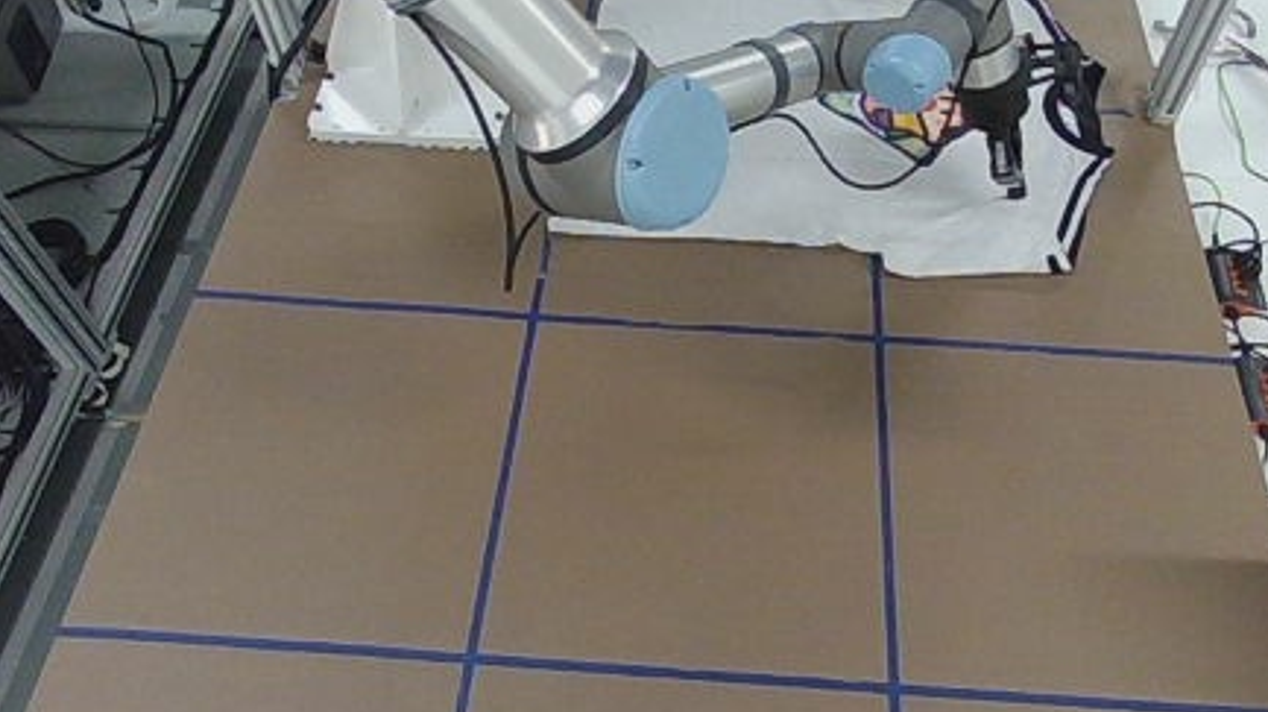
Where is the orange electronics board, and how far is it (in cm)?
(1240, 282), 138.0 cm
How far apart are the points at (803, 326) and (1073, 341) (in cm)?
30.8
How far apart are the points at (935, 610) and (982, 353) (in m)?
0.32
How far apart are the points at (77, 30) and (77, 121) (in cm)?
32.2
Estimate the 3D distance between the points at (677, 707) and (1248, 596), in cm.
57.0
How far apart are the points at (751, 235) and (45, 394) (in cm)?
149.3
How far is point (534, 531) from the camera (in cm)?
110.1
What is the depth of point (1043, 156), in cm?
141.2
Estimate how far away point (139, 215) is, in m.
2.30
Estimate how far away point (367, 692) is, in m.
1.01
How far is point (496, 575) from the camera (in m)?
1.07
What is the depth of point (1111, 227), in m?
1.34
